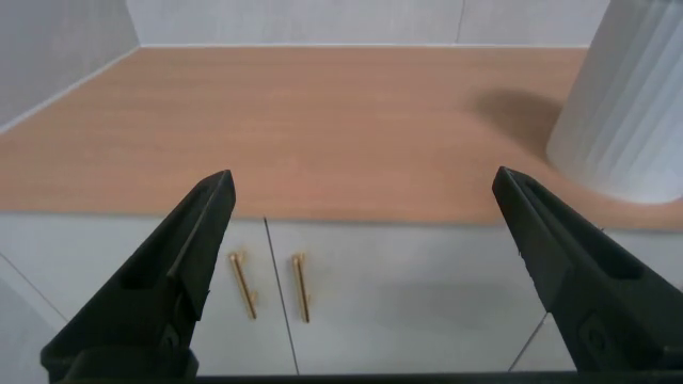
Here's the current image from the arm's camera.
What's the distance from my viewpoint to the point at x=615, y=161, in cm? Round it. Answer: About 39cm.
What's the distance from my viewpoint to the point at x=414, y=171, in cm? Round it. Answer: About 46cm.
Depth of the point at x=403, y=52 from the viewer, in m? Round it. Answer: About 0.84m.
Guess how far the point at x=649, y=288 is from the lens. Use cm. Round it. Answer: About 7cm.
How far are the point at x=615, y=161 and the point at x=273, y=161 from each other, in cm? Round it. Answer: About 41cm.
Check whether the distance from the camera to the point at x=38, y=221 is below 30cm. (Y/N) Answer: N.
